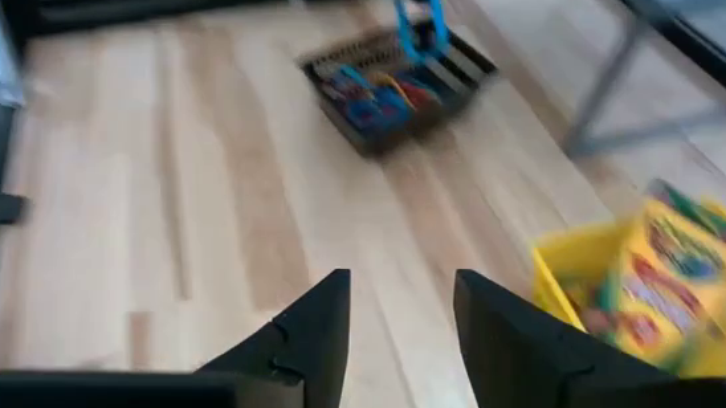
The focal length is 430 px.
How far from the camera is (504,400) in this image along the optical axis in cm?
7.6

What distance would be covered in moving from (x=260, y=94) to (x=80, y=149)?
17.8cm

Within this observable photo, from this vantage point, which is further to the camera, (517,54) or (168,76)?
(517,54)

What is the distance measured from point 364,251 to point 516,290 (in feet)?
0.396

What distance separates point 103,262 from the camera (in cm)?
33.5

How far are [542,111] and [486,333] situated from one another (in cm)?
41.4

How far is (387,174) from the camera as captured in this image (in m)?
0.393

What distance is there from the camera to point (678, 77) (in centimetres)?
48.3

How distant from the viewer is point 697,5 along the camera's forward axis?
295 mm

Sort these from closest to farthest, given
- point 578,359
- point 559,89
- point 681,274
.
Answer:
1. point 578,359
2. point 681,274
3. point 559,89

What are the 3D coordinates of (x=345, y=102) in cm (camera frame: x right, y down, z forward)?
(-1.7, -9.9, 42.1)

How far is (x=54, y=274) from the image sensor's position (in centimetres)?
32.8

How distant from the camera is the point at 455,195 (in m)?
0.380

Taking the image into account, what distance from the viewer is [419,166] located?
0.399m

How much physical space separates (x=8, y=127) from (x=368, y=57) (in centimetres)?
36.1

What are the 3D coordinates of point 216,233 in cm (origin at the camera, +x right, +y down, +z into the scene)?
(-12.0, 2.5, 35.2)

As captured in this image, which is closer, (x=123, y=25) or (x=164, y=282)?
(x=164, y=282)
